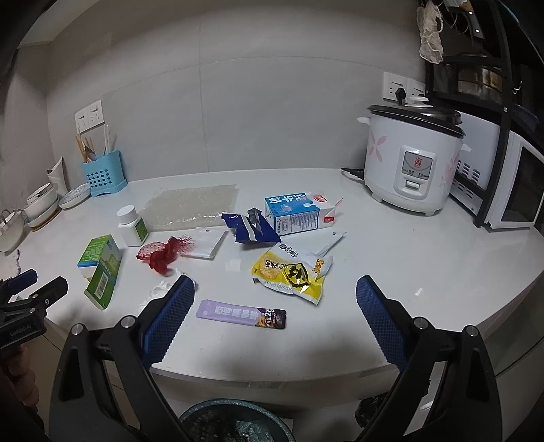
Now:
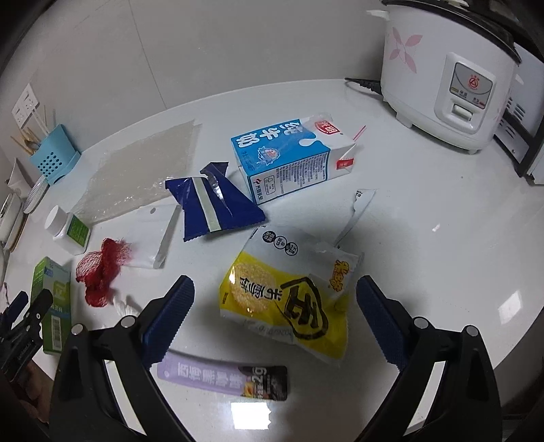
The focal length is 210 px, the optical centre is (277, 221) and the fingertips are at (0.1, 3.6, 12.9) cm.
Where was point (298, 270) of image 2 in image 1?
[296, 261]
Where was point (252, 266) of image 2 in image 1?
[273, 257]
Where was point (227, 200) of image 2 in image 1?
[262, 227]
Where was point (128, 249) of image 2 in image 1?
[191, 244]
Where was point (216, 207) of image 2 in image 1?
[254, 230]
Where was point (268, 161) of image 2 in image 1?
[285, 211]
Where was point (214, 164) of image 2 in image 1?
[255, 209]
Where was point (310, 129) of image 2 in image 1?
[310, 198]
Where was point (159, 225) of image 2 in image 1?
[213, 237]
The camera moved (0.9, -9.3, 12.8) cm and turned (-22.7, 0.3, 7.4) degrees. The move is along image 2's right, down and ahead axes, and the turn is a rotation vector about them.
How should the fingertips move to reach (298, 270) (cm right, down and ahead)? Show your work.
In image 1: (296, 261)
Lens distortion: small
Without the rotation = (296, 261) rotated by (22.7, -0.3, -7.4) degrees = (295, 174)
Shift in y = 174 − 270 = -96 px
Pixels from centre = 174 − 221 = -47 px
Depth = (focal length × move down − pixels from centre × move ahead) ÷ shift = (210 × (-9.3) − (-47) × 12.8) ÷ (-96) = (-1953 − (-601.6)) ÷ (-96) = -1351.4 ÷ (-96) = 14.1 cm
Right of the camera = (x − centre x) × depth ÷ focal length = (298 − 277) × 14.1 ÷ 210 = 1.4 cm
Down from the camera = (y − centre y) × depth ÷ focal length = (270 − 221) × 14.1 ÷ 210 = 3.3 cm
From the fingertips = (right, down, depth) − fingertips = (1.4, 3.3, 14.1) − (0.1, 3.6, 12.9) = (1.3, -0.3, 1.2) cm
Between the fingers? maybe
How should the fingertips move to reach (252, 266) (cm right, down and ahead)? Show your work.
In image 1: (273, 257)
Lens distortion: small
Without the rotation = (273, 257) rotated by (22.7, -0.3, -7.4) degrees = (271, 173)
Shift in y = 173 − 266 = -93 px
Pixels from centre = 173 − 221 = -48 px
Depth = (focal length × move down − pixels from centre × move ahead) ÷ shift = (210 × (-9.3) − (-48) × 12.8) ÷ (-93) = (-1953 − (-614.4)) ÷ (-93) = -1338.6 ÷ (-93) = 14.4 cm
Right of the camera = (x − centre x) × depth ÷ focal length = (252 − 277) × 14.4 ÷ 210 = -1.7 cm
Down from the camera = (y − centre y) × depth ÷ focal length = (266 − 221) × 14.4 ÷ 210 = 3.1 cm
From the fingertips = (right, down, depth) − fingertips = (-1.7, 3.1, 14.4) − (0.1, 3.6, 12.9) = (-1.8, -0.5, 1.5) cm
Between the fingers? no
